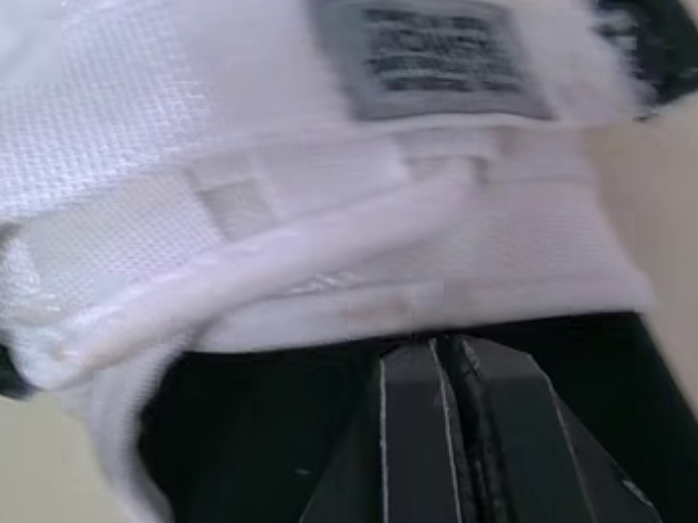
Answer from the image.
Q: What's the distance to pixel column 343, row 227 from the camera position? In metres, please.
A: 0.089 m.
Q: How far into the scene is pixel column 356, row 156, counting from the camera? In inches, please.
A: 3.5 in, roughly.
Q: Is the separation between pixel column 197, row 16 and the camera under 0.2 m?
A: Yes
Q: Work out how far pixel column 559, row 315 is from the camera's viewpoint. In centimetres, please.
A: That's 10.6 cm.
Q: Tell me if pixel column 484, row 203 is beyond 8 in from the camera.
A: No
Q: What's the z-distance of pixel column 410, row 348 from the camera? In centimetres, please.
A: 9.6 cm from the camera.
